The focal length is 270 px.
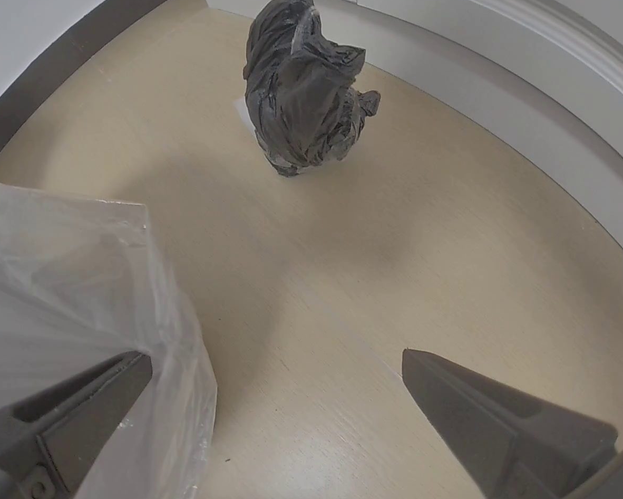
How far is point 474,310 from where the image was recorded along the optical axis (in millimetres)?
220

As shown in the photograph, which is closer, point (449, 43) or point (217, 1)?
point (449, 43)

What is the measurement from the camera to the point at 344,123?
16.5cm

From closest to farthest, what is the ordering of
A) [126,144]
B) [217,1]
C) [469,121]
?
1. [469,121]
2. [126,144]
3. [217,1]

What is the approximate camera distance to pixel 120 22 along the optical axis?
1.388 feet

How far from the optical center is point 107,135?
0.326 metres

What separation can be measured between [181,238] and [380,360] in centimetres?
22.2

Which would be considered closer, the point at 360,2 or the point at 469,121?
the point at 360,2

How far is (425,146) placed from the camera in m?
0.268

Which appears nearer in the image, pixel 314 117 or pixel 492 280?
pixel 314 117

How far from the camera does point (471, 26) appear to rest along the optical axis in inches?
6.69

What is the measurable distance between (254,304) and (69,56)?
28.74 inches

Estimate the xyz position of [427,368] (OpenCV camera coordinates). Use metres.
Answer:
(0.039, 0.040, 0.086)

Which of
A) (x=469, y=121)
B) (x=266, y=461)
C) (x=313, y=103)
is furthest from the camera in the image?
(x=469, y=121)

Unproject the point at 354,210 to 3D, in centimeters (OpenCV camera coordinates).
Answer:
(4.1, -3.6, 25.5)

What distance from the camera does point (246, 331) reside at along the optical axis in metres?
0.231

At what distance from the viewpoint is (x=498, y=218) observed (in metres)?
0.240

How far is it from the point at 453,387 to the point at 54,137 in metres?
0.651

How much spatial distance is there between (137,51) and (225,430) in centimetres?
65.6

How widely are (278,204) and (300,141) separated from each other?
102 millimetres

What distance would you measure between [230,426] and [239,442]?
0.016 m

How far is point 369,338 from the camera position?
0.222 m

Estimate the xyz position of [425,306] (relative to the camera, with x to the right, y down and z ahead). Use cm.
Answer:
(9.7, 4.9, 22.5)
